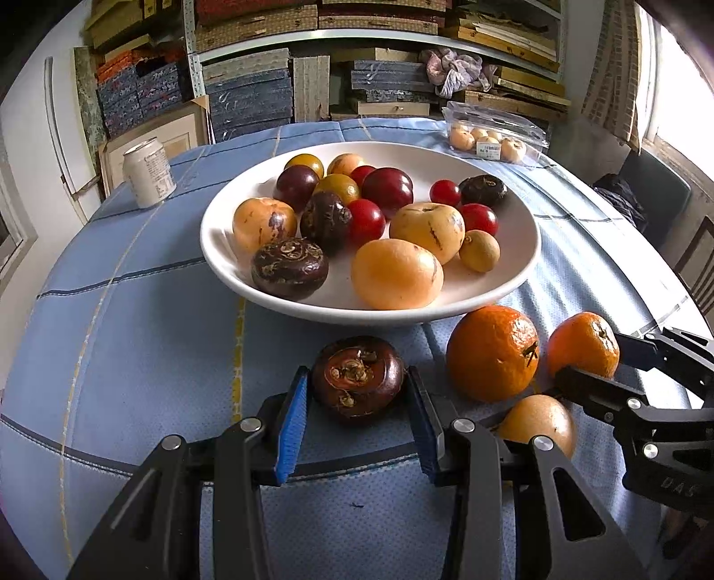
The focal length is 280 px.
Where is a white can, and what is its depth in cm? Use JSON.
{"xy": [147, 170], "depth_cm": 23.8}
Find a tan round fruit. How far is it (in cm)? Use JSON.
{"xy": [395, 275], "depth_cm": 11.4}
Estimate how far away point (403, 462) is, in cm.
10.7
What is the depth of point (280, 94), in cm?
92.4
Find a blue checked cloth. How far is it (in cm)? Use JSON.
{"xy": [137, 349], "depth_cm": 14.0}
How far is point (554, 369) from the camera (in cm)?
11.7
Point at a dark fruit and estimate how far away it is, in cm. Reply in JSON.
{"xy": [288, 268], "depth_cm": 13.6}
